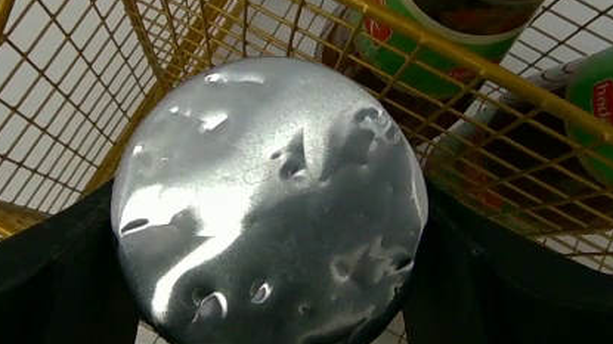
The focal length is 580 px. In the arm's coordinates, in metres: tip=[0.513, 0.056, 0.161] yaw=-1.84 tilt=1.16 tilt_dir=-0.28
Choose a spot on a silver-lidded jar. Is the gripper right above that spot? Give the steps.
Silver-lidded jar: at (269, 205)
Where the gripper would land: (269, 178)
Error right in the picture ≈ -0.001 m
Error up in the picture ≈ -0.013 m
Picture right, in the arm's axes = (cos(yaw), sin(yaw)) = (cos(-1.84), sin(-1.84)) = (-0.266, -0.964)
Picture up, in the arm's axes = (-sin(yaw), cos(yaw)) = (0.964, -0.266)
Move = error right * picture right + error up * picture up = -0.001 * (-0.266, -0.964) + (-0.013) * (0.964, -0.266) = (-0.012, 0.004) m
Target = tip + move = (0.513, 0.056) + (-0.012, 0.004) = (0.501, 0.060) m
Distance to move = sqrt((-0.012)^2 + 0.004^2) = 0.013 m
Lined up (within 0.02 m)? 0.013 < 0.02, so yes
